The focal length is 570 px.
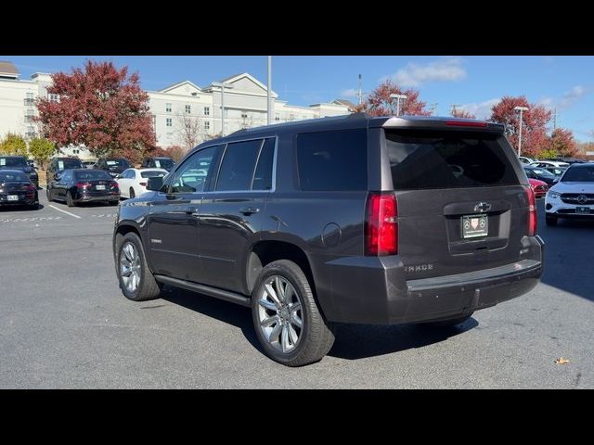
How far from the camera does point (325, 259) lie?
4.38 m

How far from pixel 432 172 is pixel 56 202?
886 inches

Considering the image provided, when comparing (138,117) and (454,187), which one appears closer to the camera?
(454,187)

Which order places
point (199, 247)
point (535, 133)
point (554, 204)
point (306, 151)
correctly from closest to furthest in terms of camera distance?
point (306, 151), point (199, 247), point (554, 204), point (535, 133)

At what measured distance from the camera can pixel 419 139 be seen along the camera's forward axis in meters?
4.45

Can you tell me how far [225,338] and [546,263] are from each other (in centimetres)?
639

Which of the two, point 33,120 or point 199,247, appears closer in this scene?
point 199,247

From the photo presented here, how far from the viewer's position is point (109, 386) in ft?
14.2

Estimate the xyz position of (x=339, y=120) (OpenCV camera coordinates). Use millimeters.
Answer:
(344, -827, 4625)

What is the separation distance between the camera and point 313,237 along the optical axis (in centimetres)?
449

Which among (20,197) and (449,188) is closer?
(449,188)

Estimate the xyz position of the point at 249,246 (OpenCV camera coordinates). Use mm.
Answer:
(-435, 215, 5168)

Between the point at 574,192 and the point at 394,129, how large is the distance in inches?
461

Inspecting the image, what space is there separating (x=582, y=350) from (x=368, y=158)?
8.92ft

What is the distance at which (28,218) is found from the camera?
57.9 feet

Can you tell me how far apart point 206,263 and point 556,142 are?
66000 mm

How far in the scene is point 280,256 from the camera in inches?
201

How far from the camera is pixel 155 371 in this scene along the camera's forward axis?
15.2 feet

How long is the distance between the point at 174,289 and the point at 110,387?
357cm

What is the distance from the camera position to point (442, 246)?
4332 mm

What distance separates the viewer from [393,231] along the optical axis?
13.5ft

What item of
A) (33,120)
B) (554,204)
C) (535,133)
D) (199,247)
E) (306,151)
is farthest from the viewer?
(535,133)

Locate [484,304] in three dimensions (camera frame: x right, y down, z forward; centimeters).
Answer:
(148, 65, 451)
